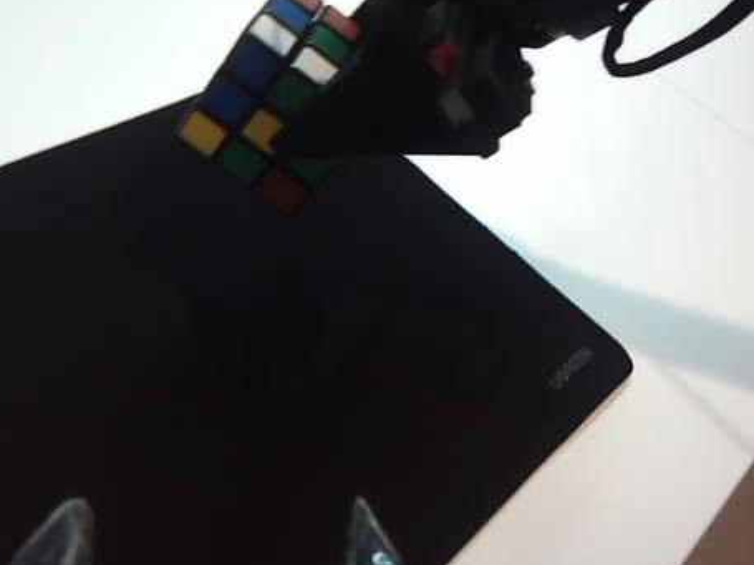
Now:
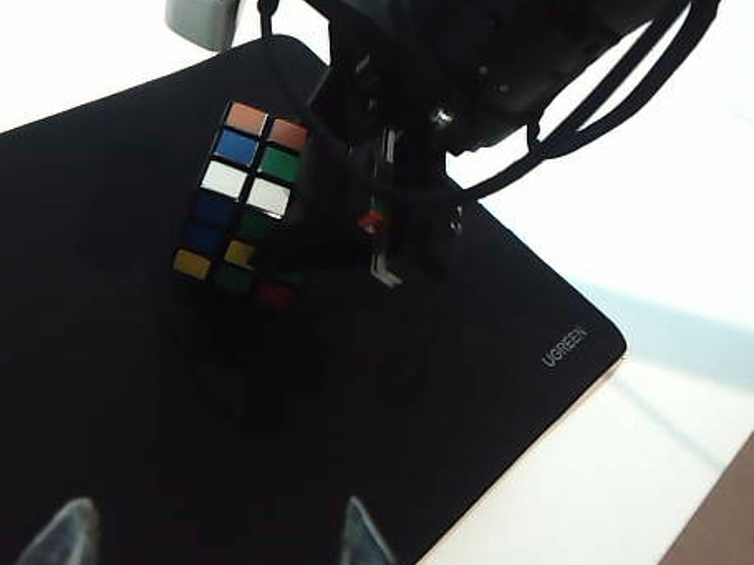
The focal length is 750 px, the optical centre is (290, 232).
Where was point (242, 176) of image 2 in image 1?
moved
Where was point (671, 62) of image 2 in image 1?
moved
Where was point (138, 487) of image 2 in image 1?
[155, 507]
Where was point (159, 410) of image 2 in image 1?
[175, 430]
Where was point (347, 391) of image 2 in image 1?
[359, 410]
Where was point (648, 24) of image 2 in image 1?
moved
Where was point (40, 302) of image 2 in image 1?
[58, 325]
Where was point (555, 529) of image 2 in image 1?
[569, 546]
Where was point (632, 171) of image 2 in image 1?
[638, 189]
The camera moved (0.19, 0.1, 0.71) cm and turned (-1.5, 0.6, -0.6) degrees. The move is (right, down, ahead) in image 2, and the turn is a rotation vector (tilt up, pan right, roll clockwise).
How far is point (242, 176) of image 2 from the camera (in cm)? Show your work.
In image 1: it moved, so can't triangulate
Estimated depth ≈ 32.0 cm
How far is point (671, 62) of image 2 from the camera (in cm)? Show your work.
In image 1: it moved, so can't triangulate
Estimated depth ≈ 23.2 cm
